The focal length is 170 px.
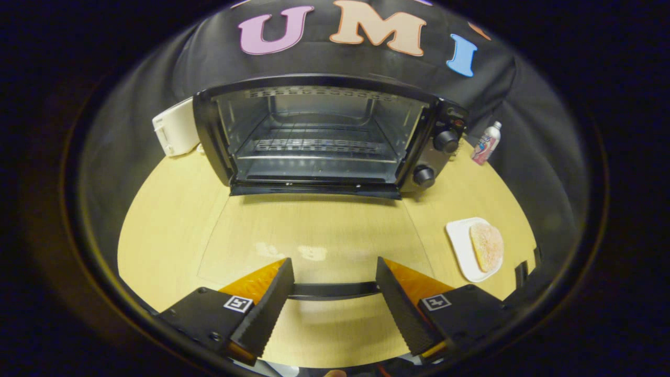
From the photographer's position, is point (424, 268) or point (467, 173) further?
point (467, 173)

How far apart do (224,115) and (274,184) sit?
12.9 centimetres

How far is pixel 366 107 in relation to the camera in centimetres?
34.1

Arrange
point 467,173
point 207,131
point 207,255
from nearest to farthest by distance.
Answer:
point 207,131 → point 207,255 → point 467,173

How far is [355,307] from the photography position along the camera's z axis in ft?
0.539

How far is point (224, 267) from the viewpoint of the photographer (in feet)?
0.563

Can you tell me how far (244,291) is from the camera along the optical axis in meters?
0.079

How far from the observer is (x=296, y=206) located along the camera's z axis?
0.250 m

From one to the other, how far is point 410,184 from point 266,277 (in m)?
0.235

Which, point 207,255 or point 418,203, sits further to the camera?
point 418,203

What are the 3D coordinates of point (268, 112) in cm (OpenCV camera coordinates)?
(-14.9, -20.0, 30.2)

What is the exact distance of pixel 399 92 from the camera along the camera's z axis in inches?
5.32

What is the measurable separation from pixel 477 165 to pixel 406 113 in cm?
47.5

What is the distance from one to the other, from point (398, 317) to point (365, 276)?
0.122 m

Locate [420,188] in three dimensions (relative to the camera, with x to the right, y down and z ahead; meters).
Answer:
(0.132, -0.013, 0.257)

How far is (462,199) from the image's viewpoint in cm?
31.9

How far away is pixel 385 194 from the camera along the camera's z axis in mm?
247

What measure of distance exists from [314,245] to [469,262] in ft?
0.843

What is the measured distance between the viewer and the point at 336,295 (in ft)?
0.538

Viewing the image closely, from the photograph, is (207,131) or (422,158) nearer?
(207,131)

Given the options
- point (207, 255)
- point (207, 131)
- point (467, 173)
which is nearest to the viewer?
point (207, 131)

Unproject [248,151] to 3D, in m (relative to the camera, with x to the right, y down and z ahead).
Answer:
(-0.139, -0.078, 0.231)

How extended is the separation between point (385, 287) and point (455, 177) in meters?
0.399
